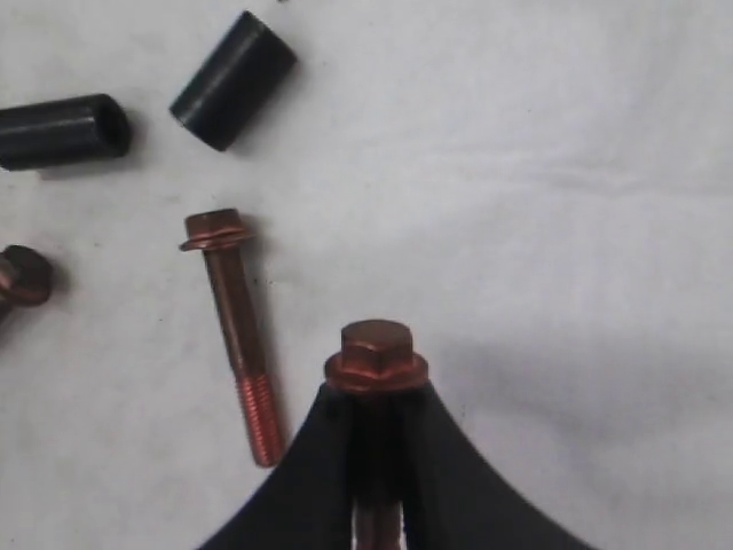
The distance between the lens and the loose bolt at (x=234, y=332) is 153 mm.
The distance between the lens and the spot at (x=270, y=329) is 162 mm.
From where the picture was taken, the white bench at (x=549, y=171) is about 150 mm away.
